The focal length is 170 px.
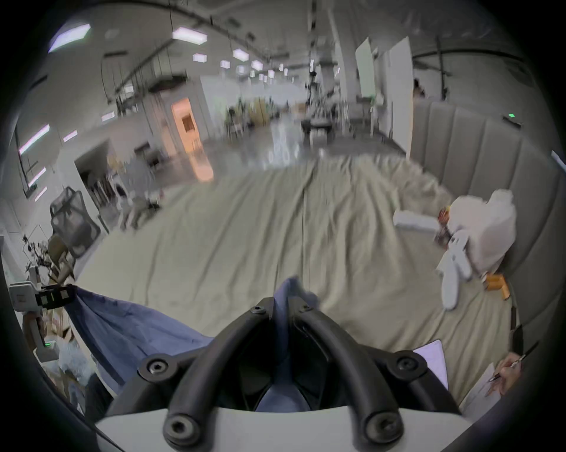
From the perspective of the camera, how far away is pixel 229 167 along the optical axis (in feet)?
9.317

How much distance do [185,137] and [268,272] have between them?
8091 millimetres

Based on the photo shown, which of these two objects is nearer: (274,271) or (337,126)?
(274,271)

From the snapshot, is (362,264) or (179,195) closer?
(362,264)

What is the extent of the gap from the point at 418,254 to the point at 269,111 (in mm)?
7179

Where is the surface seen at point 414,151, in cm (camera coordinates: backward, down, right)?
(-64.3, -39.0, 68.6)

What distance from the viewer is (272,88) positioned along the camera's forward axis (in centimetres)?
509.7

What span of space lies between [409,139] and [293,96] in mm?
6446

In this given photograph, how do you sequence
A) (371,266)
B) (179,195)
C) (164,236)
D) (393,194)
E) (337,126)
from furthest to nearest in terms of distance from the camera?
(337,126)
(179,195)
(164,236)
(393,194)
(371,266)

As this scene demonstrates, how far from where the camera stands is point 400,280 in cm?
28.7

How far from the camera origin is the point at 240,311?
31.2cm

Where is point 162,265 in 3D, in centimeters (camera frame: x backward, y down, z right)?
(-44.9, 13.0, -39.7)

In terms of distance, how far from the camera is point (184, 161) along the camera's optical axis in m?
4.884

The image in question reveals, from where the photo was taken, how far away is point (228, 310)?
0.318m

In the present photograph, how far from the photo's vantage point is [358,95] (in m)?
3.632

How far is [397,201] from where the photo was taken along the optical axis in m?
0.462

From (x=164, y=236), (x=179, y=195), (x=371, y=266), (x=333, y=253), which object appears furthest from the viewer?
(x=179, y=195)

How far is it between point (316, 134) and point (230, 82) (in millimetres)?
5451

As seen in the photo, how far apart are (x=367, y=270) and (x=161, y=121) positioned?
8.701 meters

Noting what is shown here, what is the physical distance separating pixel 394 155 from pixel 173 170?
18.177 ft

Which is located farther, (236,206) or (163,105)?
(163,105)

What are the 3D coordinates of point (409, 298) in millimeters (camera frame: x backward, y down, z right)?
(-252, 145, 252)

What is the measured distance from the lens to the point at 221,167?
2.986m
